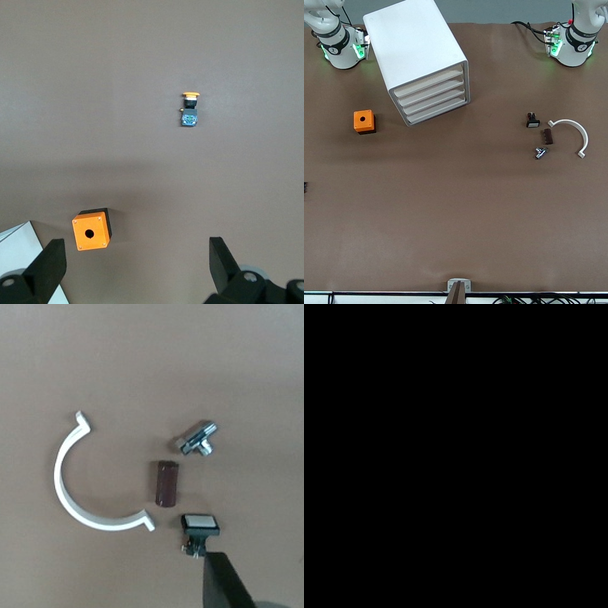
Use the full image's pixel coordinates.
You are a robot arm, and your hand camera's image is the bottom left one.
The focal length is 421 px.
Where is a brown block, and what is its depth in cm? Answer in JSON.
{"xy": [164, 482], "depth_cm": 58.9}
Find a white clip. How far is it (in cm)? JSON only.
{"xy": [62, 487], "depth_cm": 60.0}
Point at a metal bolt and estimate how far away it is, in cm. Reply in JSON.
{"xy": [197, 438], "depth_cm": 57.9}
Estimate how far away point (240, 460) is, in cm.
60.5
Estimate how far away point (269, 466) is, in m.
0.608
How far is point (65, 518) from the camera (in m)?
0.619
